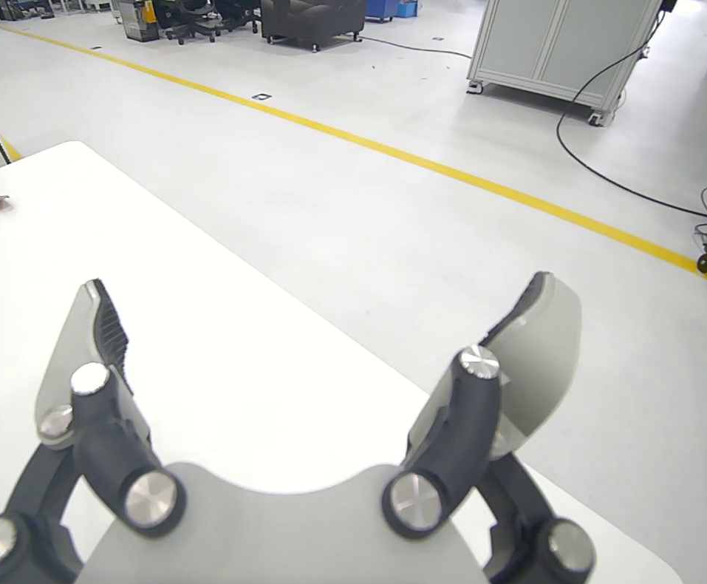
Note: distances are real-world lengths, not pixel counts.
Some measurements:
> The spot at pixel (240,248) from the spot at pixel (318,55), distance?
Around 2.58 m
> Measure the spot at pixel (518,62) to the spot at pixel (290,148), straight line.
Around 1.59 m
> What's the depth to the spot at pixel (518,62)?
Around 2.17 m
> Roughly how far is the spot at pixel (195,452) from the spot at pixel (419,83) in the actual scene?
Around 3.01 m
